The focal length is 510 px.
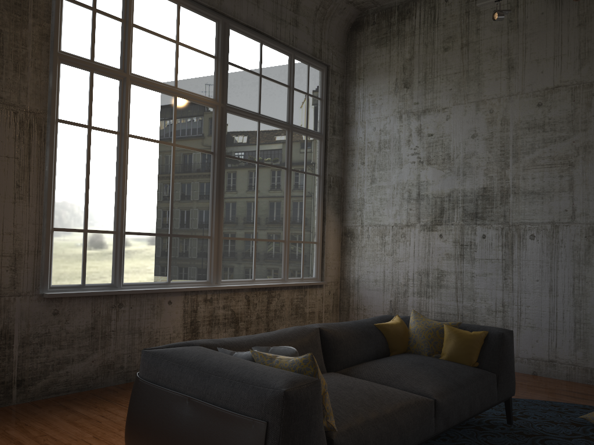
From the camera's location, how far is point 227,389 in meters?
2.52

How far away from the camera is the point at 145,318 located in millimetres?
5545

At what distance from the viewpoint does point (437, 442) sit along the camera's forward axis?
3.92 meters

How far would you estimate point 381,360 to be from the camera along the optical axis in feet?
13.2

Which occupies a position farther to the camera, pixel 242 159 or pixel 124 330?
pixel 242 159

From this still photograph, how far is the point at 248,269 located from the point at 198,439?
4.28 metres

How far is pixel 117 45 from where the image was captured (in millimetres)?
5347

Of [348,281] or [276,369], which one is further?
[348,281]

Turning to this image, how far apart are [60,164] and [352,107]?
4773 mm

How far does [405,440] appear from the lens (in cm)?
301

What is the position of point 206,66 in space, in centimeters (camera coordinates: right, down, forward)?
(-110, -209, 625)

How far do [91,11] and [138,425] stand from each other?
4.16 metres

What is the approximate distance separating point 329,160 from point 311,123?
657 mm

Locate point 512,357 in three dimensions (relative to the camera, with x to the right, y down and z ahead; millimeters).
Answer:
(1783, 983, 4253)

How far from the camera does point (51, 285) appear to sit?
191 inches

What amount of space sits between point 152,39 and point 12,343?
11.3ft

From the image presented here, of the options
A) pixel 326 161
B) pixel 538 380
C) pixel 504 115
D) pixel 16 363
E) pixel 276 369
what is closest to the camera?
pixel 276 369

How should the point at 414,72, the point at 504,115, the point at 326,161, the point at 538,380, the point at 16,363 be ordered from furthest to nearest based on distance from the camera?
the point at 326,161, the point at 414,72, the point at 504,115, the point at 538,380, the point at 16,363

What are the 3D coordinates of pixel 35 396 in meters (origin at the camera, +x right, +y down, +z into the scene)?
(-2.38, 1.43, 4.67)

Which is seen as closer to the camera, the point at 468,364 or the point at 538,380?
the point at 468,364

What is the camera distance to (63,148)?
4.93 meters

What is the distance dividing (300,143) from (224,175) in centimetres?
160

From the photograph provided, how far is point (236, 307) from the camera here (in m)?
6.55
